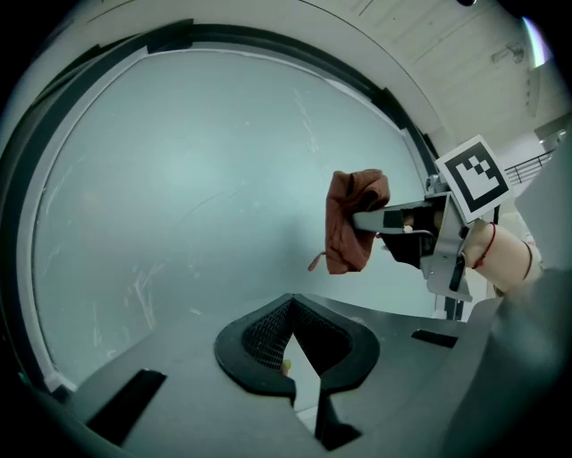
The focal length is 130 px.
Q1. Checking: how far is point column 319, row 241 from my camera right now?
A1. roughly 25.4 centimeters

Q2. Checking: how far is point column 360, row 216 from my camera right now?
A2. roughly 16.2 centimeters

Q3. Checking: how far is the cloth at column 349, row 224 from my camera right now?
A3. roughly 17.7 centimeters

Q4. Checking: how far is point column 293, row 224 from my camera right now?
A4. roughly 24.1 centimeters

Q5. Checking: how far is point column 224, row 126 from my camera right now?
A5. roughly 22.6 centimeters

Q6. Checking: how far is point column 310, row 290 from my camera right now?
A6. roughly 22.9 centimeters

